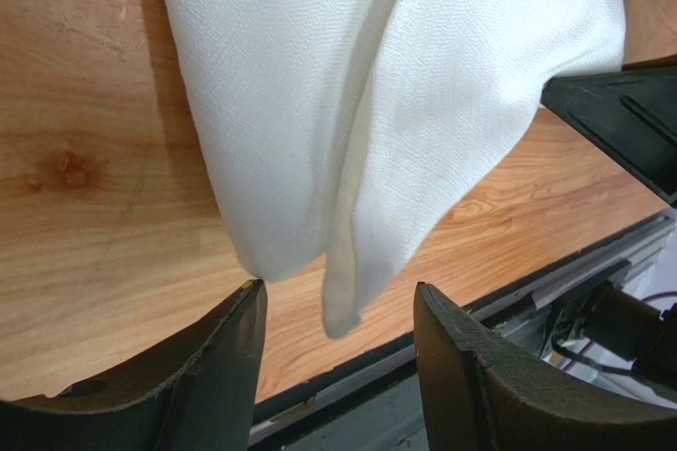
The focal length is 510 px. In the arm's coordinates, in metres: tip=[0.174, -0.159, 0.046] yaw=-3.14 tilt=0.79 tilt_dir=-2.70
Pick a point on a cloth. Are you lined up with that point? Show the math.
Cloth: pixel (374, 53)
Where the gripper would land if lowered straight down: (273, 244)
Offset right in the image ≈ 0.043 m
Offset up in the image ≈ 0.056 m
Image right, in the arm's axes = (cos(yaw), sin(yaw)) = (cos(-3.14), sin(-3.14)) = (-1.000, -0.002)
Image up, in the arm's axes = (-sin(yaw), cos(yaw)) = (0.002, -1.000)
Move = offset right × image right + offset up × image up = 0.043 × (-1.000, -0.002) + 0.056 × (0.002, -1.000) = (-0.043, -0.056) m
Goal = tip + move = (0.174, -0.159) + (-0.043, -0.056) = (0.131, -0.215) m
Distance to move = √((-0.043)² + (-0.056)²) = 0.071 m
Lined up (within 0.02 m)? 0.071 ≥ 0.02, so no
